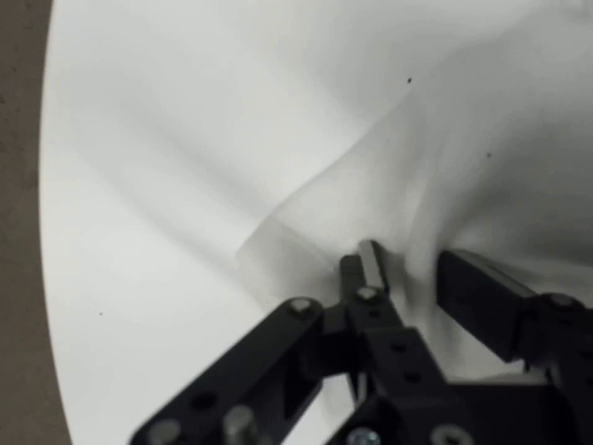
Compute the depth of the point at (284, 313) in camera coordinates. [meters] 0.119
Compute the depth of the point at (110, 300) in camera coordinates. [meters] 0.208
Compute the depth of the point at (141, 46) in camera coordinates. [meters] 0.177
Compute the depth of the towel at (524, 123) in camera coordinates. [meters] 0.143
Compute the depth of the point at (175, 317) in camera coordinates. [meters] 0.201
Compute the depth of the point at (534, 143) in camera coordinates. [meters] 0.143
